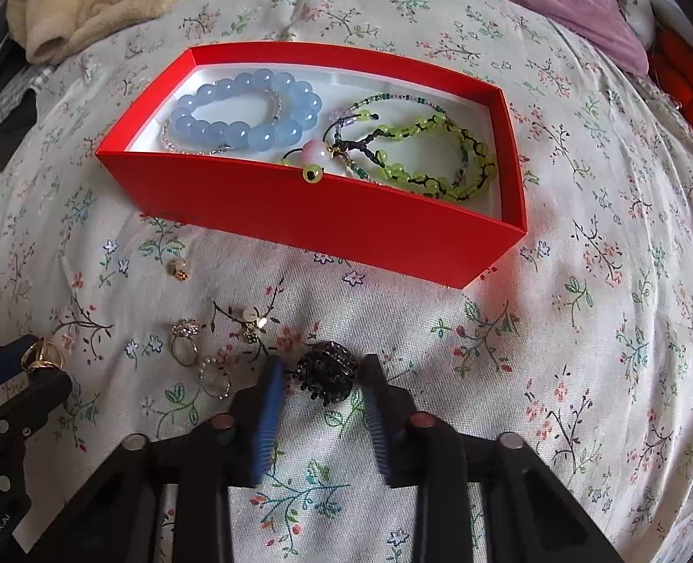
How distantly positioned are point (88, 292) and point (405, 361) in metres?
0.169

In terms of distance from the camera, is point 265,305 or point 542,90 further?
point 542,90

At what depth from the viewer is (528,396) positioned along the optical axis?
11.4cm

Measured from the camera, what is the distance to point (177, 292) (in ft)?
0.431

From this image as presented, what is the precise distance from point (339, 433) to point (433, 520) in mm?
75

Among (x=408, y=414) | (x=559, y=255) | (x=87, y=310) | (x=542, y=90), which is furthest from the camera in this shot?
(x=542, y=90)

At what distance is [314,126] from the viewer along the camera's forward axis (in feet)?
0.394

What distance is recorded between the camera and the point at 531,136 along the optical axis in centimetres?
17.3

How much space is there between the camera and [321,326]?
0.419 feet

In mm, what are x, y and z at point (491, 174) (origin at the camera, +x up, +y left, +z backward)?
(45, -61, -111)

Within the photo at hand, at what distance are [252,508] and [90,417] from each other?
0.096 meters

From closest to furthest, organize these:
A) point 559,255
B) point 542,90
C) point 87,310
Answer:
point 87,310 < point 559,255 < point 542,90

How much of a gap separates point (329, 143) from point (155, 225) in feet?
0.346

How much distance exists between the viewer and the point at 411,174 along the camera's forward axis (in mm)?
117

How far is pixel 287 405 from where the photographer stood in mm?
116

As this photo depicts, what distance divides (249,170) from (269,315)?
0.209 ft

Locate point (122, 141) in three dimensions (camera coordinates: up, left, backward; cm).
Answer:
(6.9, 10.6, -10.5)

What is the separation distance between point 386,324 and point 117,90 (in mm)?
318

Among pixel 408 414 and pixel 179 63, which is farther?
pixel 179 63

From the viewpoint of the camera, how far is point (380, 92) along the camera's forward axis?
13.1cm

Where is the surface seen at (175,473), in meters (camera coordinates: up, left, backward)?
(-0.050, 0.044, -0.057)

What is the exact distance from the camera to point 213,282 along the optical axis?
0.437ft

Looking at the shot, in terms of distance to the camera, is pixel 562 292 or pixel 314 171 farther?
pixel 562 292
